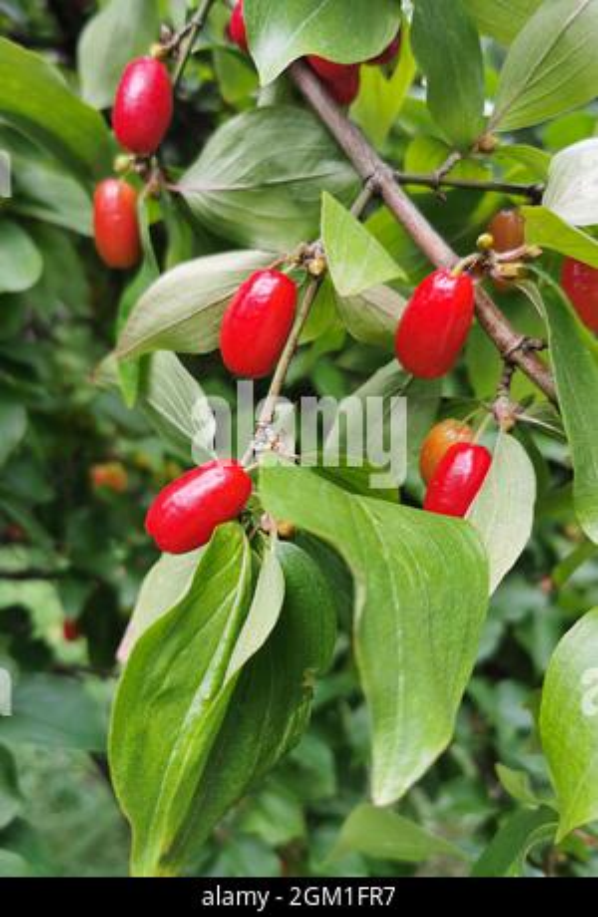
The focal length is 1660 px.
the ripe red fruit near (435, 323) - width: 10 millimeters
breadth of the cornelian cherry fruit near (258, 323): 11 millimeters
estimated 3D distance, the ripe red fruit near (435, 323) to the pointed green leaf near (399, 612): 59 millimeters
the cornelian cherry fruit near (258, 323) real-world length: 18 millimeters
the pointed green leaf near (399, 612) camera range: 226 millimeters
